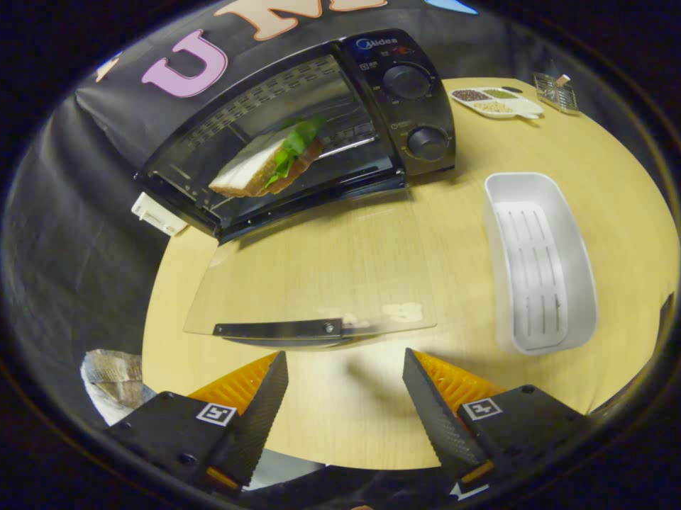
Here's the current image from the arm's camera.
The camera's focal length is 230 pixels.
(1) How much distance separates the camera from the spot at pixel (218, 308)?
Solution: It's about 32.2 centimetres away.
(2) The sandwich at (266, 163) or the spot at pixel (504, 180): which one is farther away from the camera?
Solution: I'd go with the sandwich at (266, 163).
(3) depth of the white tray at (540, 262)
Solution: The camera is 14.8 centimetres from the white tray at (540, 262).
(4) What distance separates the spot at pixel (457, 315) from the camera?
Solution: That's 17.6 centimetres.
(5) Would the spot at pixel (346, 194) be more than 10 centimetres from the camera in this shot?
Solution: yes
